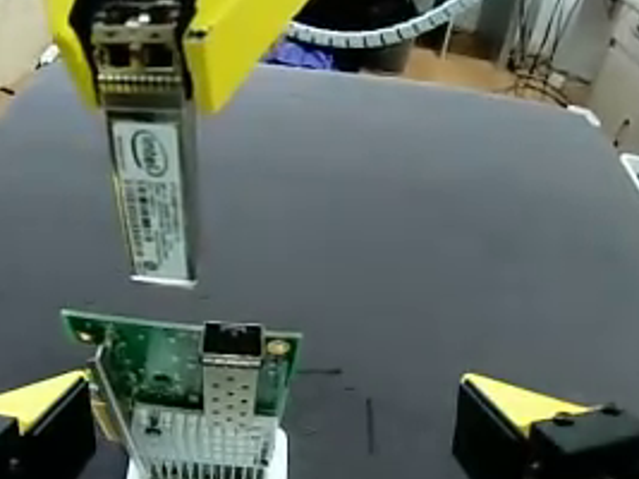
Prompt: The spot at pixel (278, 197) is it farther from camera than the spot at pixel (314, 420)?
Response: yes

Prompt: Measure the optical module at (149, 147) to the card at (132, 343), straight line.
Response: 2.5 inches

Prompt: Of the optical module at (149, 147) and the card at (132, 343), which lies nearer to the camera?
Response: the optical module

Prompt: I need to know: is the port at (230, 343) over 2.1 inches from the camera?
Response: yes

Prompt: the spot at pixel (72, 144) further than 24 inches from cam
Response: no

Prompt: Range to the spot at pixel (84, 219)?
Response: 13.6 inches

